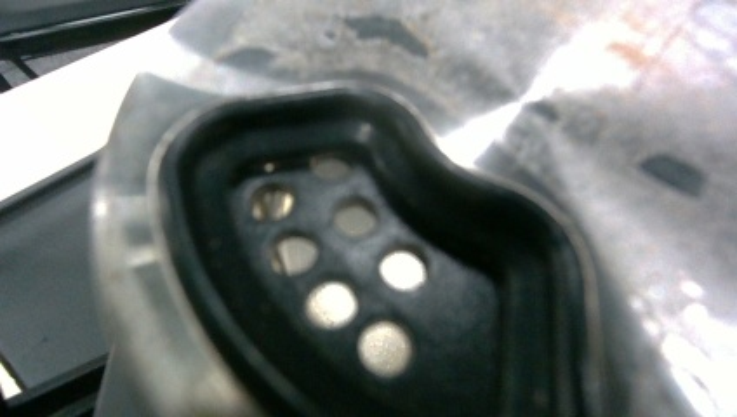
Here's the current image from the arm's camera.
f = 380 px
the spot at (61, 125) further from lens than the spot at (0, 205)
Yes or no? Yes.
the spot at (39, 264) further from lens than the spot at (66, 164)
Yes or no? No.
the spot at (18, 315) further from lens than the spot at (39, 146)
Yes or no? No.
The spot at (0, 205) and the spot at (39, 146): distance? Roughly 0.054 m.
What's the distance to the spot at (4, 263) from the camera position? It's roughly 0.232 m from the lens.
